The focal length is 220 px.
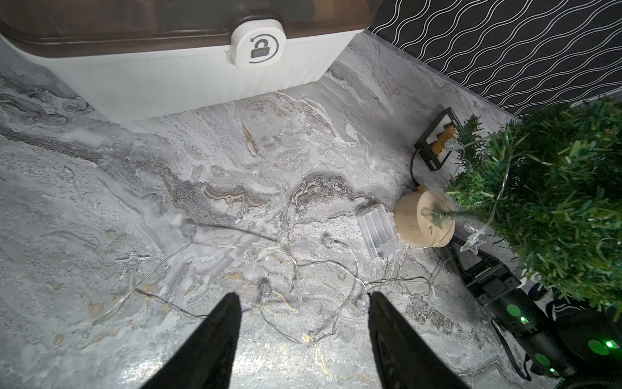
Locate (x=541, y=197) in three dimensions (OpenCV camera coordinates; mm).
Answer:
(231, 12, 214)

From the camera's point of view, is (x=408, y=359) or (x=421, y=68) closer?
(x=408, y=359)

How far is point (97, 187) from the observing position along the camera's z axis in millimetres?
247

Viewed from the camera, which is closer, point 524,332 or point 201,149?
point 201,149

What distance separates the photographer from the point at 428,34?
488 millimetres

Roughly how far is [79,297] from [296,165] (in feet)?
0.944

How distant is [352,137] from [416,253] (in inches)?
9.26

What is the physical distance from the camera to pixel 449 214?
1.162 ft

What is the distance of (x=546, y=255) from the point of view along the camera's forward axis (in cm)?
19.6

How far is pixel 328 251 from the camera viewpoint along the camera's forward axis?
342mm

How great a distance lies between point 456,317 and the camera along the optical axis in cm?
41.8

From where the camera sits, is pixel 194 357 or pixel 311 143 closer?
pixel 194 357

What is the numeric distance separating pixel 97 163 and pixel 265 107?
0.719 ft

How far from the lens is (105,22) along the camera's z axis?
143mm

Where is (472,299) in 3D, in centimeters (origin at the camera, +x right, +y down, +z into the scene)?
(33.9, 22.1, 44.5)

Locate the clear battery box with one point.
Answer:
[374, 229]

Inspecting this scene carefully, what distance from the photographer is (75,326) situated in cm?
22.1

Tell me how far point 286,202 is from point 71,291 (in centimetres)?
25.0

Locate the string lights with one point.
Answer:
(297,265)
